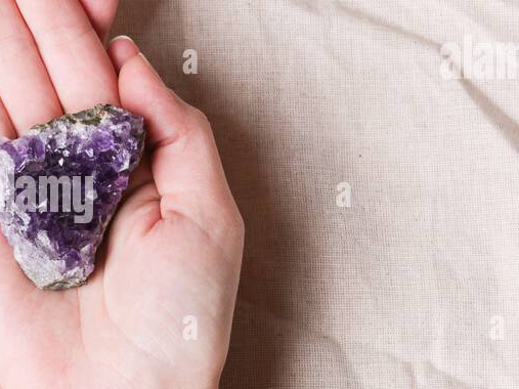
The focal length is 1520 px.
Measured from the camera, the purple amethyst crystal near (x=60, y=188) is 482 mm away.
